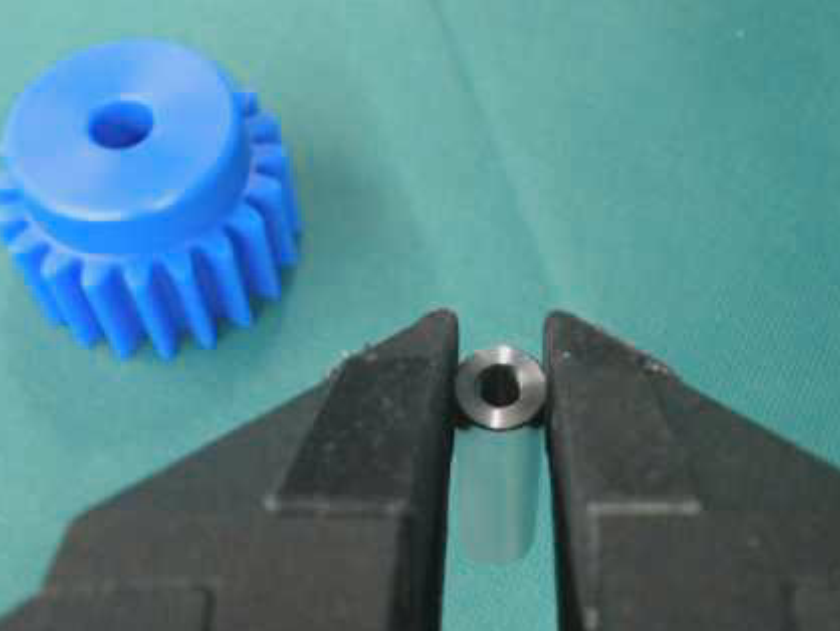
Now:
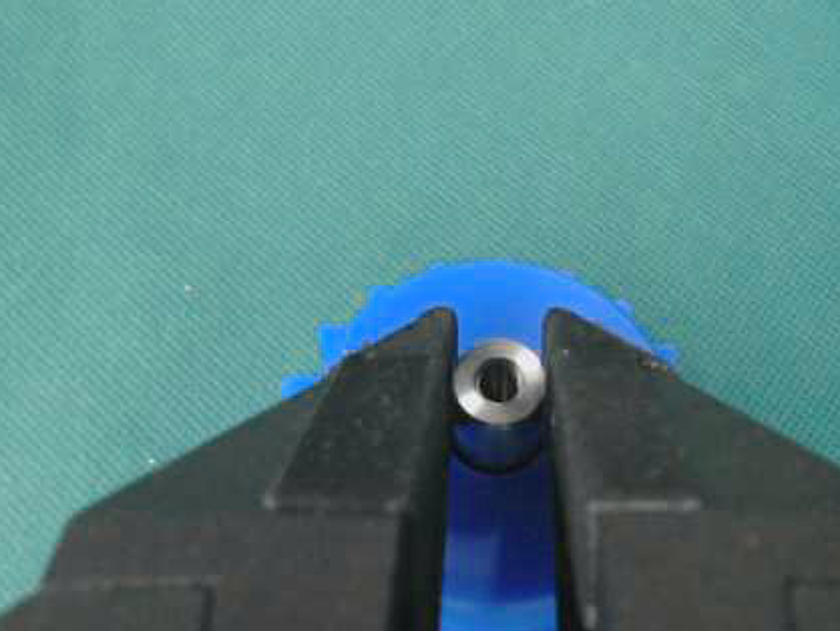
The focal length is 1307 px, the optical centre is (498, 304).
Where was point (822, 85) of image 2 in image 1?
out of view
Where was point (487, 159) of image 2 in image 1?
[152, 37]
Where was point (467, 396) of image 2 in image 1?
moved
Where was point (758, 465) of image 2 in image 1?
on the gripper
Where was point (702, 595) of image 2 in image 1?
on the gripper
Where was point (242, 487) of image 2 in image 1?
on the gripper
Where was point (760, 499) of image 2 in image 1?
on the gripper
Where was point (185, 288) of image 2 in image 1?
out of view
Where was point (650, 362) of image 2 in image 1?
on the gripper
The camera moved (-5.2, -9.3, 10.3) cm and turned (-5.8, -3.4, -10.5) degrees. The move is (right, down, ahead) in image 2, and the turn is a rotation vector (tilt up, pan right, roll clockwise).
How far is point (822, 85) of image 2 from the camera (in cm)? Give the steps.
In image 1: out of view, so can't triangulate
Depth by eye ≈ 25.2 cm
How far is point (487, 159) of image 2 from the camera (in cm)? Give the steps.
In image 1: (152, 37)
Lens distortion: small
With the camera's turn undone = (152, 37) rotated by (5.8, 3.4, 10.5) degrees = (292, -152)
Shift in y = -152 − 159 = -311 px
Pixels from centre = -152 − 304 = -456 px
Depth = (focal length × move down − pixels from centre × move ahead) ÷ shift = (1307 × (-9.3) − (-456) × 10.3) ÷ (-311) = (-12155.1 − (-4696.8)) ÷ (-311) = -7458.3 ÷ (-311) = 24.0 cm
